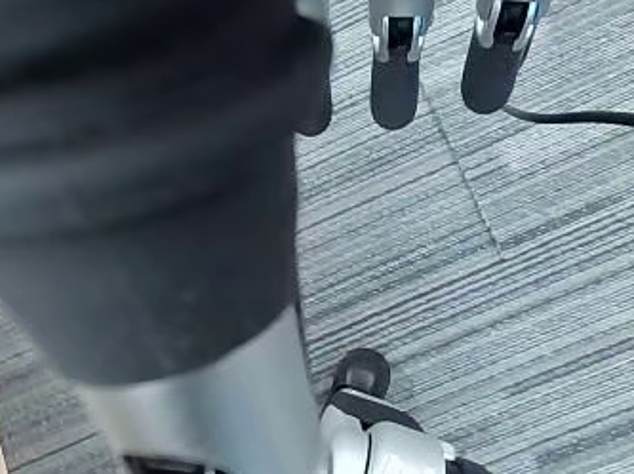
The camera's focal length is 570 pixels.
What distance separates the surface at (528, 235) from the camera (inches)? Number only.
23.2
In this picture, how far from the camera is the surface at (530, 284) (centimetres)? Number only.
58.3
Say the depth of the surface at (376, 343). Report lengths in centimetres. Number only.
59.7
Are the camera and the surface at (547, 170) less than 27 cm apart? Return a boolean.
False
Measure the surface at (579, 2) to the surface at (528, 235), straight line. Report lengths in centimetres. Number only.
25.3
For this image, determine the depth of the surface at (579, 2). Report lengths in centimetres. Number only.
61.5
